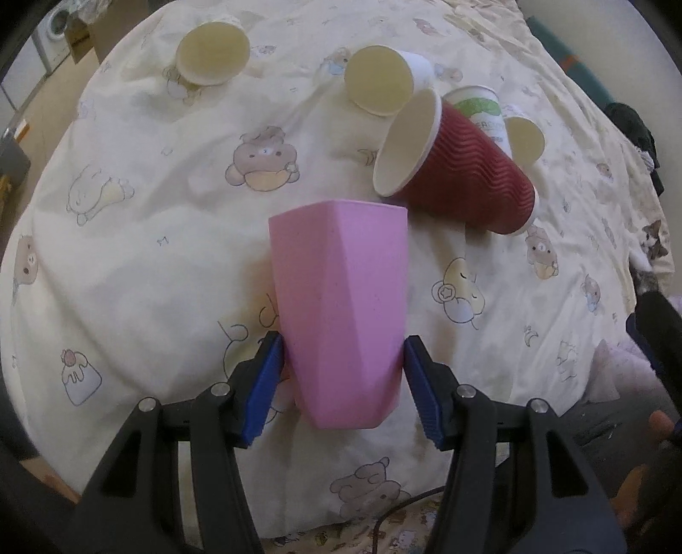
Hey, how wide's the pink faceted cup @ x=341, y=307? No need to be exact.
approximately 2 inches
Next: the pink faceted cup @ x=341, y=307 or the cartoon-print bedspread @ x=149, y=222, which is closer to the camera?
the pink faceted cup
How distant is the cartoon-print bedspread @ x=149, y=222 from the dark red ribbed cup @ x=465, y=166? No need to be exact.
approximately 8 inches
